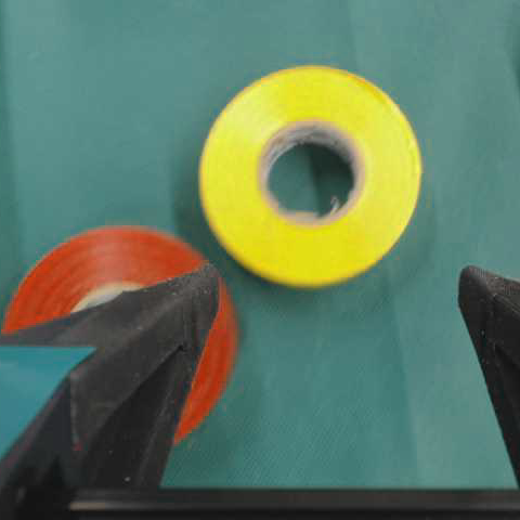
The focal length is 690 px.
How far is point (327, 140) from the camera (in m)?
0.246
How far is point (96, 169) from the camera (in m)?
0.250
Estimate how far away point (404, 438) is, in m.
0.237
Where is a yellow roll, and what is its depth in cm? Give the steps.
Position in the image: (322, 105)
Edges: (231, 254), (388, 97)
Size in pixels = √((388 − 231)² + (254 − 97)²) = 222 px
Actual size ≈ 7.6 cm
Depth = focal length × actual size / size in pixels = 690 × 7.6 / 222 = 23.6 cm
